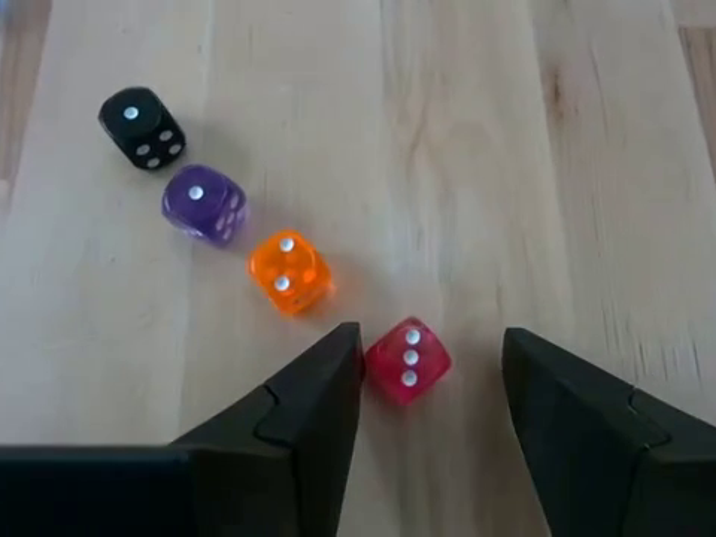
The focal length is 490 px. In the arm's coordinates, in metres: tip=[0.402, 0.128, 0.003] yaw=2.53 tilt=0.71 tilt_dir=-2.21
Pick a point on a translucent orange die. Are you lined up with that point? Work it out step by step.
Translucent orange die: pixel (290, 270)
Going straight down, the gripper lands at: (435, 356)
Offset right in the image: about -0.029 m
Offset up in the image: about 0.012 m
Image right, in the arm's axes = (cos(yaw), sin(yaw)) = (cos(2.53), sin(2.53)) = (-0.819, 0.574)
Image up, in the arm's axes = (-sin(yaw), cos(yaw)) = (-0.574, -0.819)
Move = offset right * image right + offset up * image up = -0.029 * (-0.819, 0.574) + 0.012 * (-0.574, -0.819) = (0.017, -0.026) m
Target = tip + move = (0.402, 0.128) + (0.017, -0.026) = (0.419, 0.102) m
Length of the move = sqrt(0.017^2 + (-0.026)^2) = 0.031 m
Lined up (within 0.02 m)? 0.031 >= 0.02, so no
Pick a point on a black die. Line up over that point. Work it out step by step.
Black die: pixel (157, 146)
Going straight down, the gripper lands at: (435, 356)
Offset right in the image: about -0.059 m
Offset up in the image: about 0.038 m
Image right, in the arm's axes = (cos(yaw), sin(yaw)) = (cos(2.53), sin(2.53)) = (-0.819, 0.574)
Image up, in the arm's axes = (-sin(yaw), cos(yaw)) = (-0.574, -0.819)
Move = offset right * image right + offset up * image up = -0.059 * (-0.819, 0.574) + 0.038 * (-0.574, -0.819) = (0.027, -0.065) m
Target = tip + move = (0.402, 0.128) + (0.027, -0.065) = (0.429, 0.063) m
Length of the move = sqrt(0.027^2 + (-0.065)^2) = 0.070 m
Already lined up (within 0.02 m)? 0.070 >= 0.02, so no
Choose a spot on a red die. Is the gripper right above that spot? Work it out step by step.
Red die: pixel (409, 360)
Going straight down, the gripper lands at: (435, 356)
Offset right in the image: about -0.007 m
Offset up in the image: about -0.005 m
Image right, in the arm's axes = (cos(yaw), sin(yaw)) = (cos(2.53), sin(2.53)) = (-0.819, 0.574)
Image up, in the arm's axes = (-sin(yaw), cos(yaw)) = (-0.574, -0.819)
Move = offset right * image right + offset up * image up = -0.007 * (-0.819, 0.574) + (-0.005) * (-0.574, -0.819) = (0.009, 0.000) m
Target = tip + move = (0.402, 0.128) + (0.009, 0.000) = (0.411, 0.128) m
Length of the move = sqrt(0.009^2 + 0.000^2) = 0.009 m
Lined up (within 0.02 m)? 0.009 < 0.02, so yes
